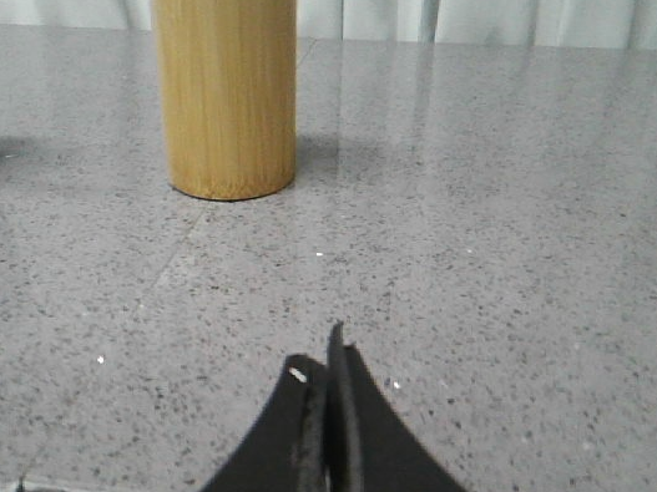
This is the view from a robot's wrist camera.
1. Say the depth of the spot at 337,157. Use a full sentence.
The distance from the camera to the spot at 337,157 is 423 millimetres.
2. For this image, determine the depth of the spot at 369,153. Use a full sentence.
Measured from the camera, the spot at 369,153 is 431 millimetres away.
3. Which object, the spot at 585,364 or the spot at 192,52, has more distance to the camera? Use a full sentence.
When the spot at 585,364 and the spot at 192,52 are compared by camera distance, the farther is the spot at 192,52.
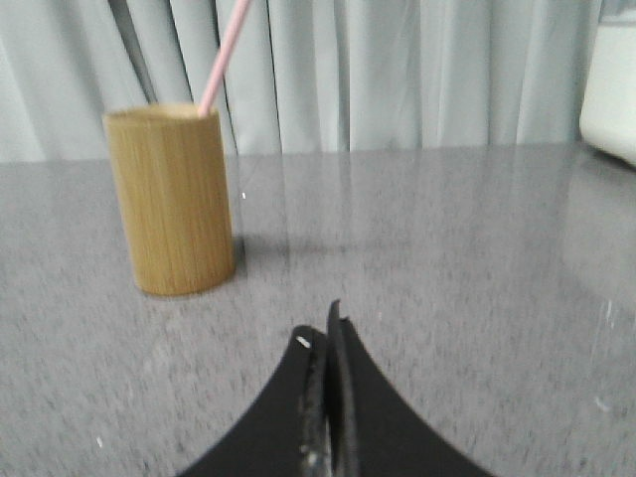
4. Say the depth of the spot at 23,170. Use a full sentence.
The distance from the camera to the spot at 23,170 is 759 millimetres.
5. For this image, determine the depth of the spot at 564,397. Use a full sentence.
Measured from the camera, the spot at 564,397 is 258 millimetres away.
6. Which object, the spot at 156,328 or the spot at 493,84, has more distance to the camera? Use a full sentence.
When the spot at 156,328 and the spot at 493,84 are compared by camera distance, the farther is the spot at 493,84.
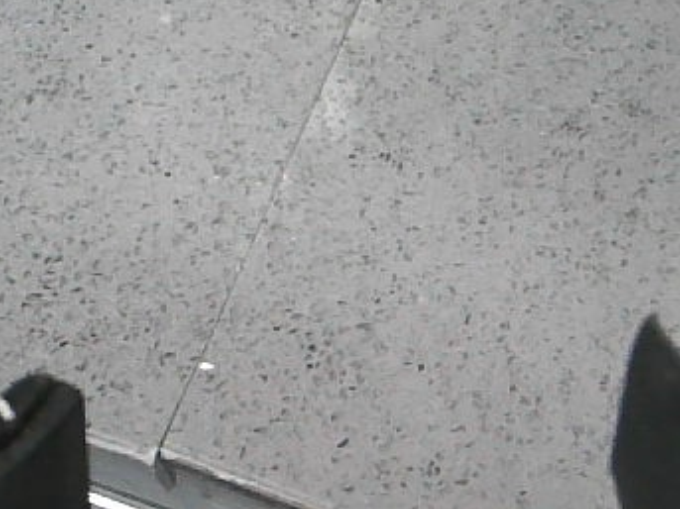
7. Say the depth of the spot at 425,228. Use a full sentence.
The distance from the camera to the spot at 425,228 is 306 millimetres.
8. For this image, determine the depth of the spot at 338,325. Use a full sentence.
Measured from the camera, the spot at 338,325 is 291 millimetres away.
